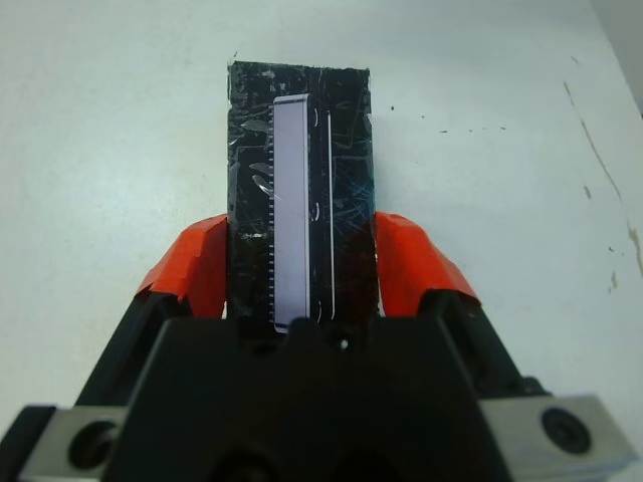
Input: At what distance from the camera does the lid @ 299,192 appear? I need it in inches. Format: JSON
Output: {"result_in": 4.4}
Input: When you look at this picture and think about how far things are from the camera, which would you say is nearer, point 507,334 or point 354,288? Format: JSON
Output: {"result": "point 354,288"}
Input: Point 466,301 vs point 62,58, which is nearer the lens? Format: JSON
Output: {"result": "point 466,301"}
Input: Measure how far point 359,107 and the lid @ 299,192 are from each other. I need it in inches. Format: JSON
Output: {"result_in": 1.6}
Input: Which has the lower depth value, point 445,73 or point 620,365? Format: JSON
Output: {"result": "point 620,365"}
